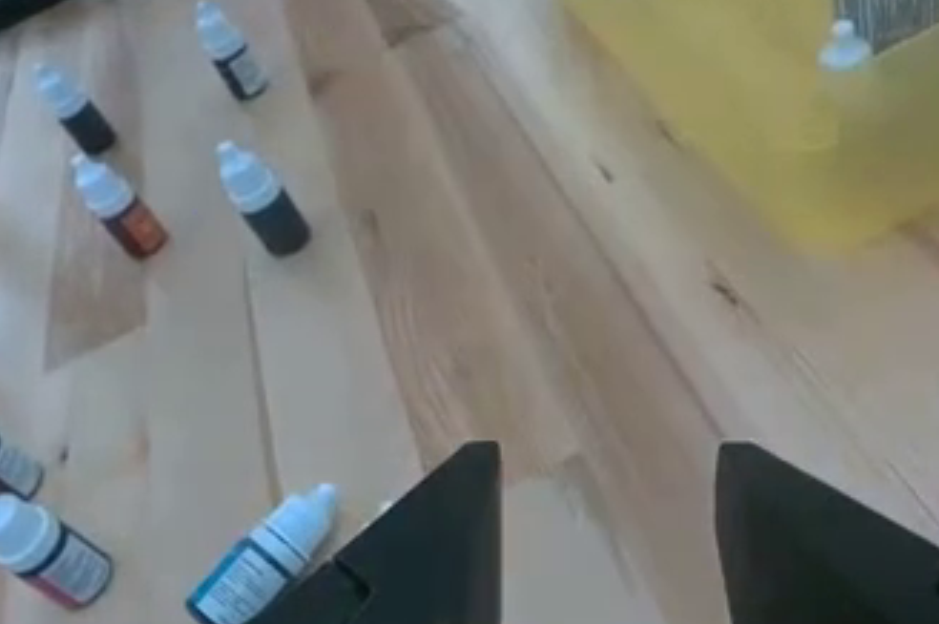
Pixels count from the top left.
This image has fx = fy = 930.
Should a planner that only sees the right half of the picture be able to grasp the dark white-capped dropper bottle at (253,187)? no
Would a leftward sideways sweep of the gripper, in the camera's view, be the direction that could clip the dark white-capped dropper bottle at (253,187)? yes
